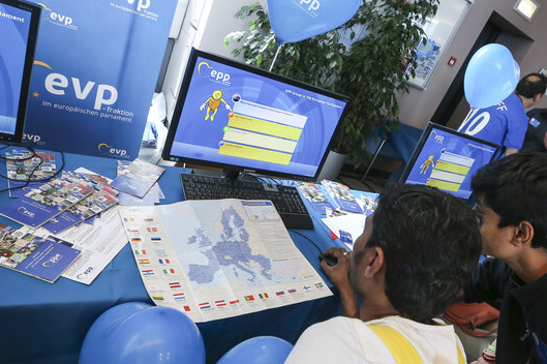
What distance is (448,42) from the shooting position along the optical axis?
3.85 m

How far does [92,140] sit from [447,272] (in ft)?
5.65

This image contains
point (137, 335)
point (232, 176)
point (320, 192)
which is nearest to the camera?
point (137, 335)

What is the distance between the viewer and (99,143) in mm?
1869

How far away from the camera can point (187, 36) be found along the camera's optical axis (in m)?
3.11

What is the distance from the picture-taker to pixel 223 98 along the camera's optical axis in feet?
4.02

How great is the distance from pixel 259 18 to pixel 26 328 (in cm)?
241

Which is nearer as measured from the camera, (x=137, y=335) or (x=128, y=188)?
(x=137, y=335)

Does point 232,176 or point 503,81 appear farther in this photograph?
point 503,81

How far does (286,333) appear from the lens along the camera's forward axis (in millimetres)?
1174

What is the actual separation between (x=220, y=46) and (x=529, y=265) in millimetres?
2534

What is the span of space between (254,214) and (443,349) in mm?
765

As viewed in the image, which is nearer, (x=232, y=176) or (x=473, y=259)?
(x=473, y=259)

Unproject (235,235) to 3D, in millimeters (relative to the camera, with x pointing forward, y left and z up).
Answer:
(1162, 119, -172)

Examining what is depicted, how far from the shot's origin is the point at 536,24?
425cm

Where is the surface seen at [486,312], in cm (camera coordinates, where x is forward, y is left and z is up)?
(165, -103, -63)

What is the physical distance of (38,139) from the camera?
5.68ft

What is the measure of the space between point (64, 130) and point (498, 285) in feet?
6.75

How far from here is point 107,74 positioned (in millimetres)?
1727

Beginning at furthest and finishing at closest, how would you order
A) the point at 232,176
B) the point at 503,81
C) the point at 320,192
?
1. the point at 503,81
2. the point at 320,192
3. the point at 232,176

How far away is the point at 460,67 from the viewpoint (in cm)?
420

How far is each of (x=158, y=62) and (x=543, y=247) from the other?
175 cm

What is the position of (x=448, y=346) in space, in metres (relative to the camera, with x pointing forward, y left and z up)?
(0.69, -0.35, -0.33)
